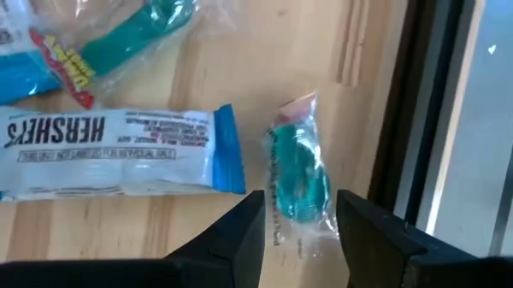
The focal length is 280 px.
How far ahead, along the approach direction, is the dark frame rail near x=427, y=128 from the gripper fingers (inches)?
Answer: around 0.8 in
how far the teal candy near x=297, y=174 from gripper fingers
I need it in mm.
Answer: around 12 mm
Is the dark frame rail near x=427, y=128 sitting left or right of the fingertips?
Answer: right
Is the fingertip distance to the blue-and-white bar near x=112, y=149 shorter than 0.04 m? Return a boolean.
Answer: false
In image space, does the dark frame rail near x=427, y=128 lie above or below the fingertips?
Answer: above
